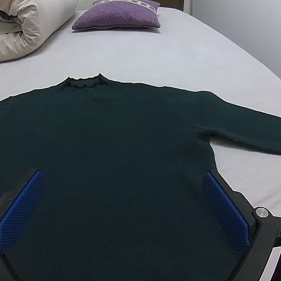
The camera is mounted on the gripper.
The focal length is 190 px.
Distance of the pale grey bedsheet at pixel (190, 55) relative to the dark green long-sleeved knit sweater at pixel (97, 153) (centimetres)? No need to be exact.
Around 52 cm.
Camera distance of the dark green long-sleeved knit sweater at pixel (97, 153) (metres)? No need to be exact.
0.34 m, roughly.
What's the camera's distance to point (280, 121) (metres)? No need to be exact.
Maybe 0.41 m.
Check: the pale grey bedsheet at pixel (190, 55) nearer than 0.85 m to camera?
Yes.
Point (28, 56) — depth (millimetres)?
I'd estimate 618 mm.
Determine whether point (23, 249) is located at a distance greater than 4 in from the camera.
Yes.
